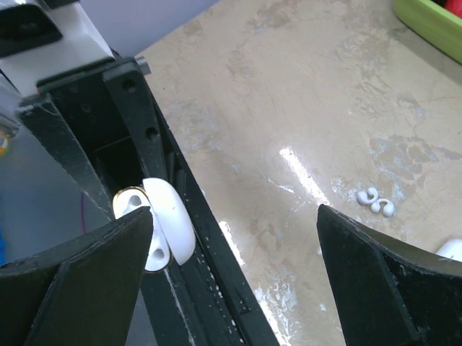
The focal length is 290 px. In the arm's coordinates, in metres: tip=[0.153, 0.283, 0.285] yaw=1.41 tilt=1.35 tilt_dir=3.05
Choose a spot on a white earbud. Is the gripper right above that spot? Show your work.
White earbud: pixel (363, 196)
Going straight down, the gripper lands at: (293, 276)
Gap right in the picture ≈ 0.104 m
Gap up in the picture ≈ 0.097 m
Picture right, in the arm's axes = (cos(yaw), sin(yaw)) = (cos(1.41), sin(1.41)) = (0.160, 0.987)
Picture up, in the arm's axes = (-sin(yaw), cos(yaw)) = (-0.987, 0.160)
Move = gap right × picture right + gap up × picture up = 0.104 × (0.160, 0.987) + 0.097 × (-0.987, 0.160) = (-0.079, 0.118) m
Target = tip + move = (0.153, 0.283) + (-0.079, 0.118) = (0.074, 0.401) m
Length of the move = √((-0.079)² + 0.118²) = 0.142 m
Lined up (within 0.02 m)? 0.142 ≥ 0.02, so no
